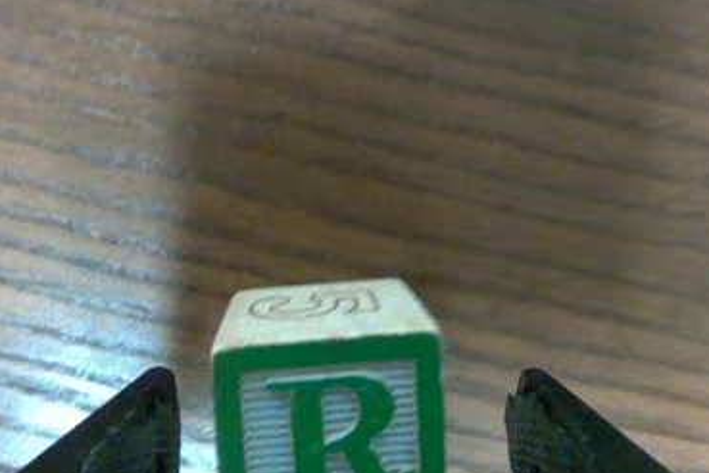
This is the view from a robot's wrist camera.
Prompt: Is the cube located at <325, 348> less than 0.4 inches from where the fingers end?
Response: Nope

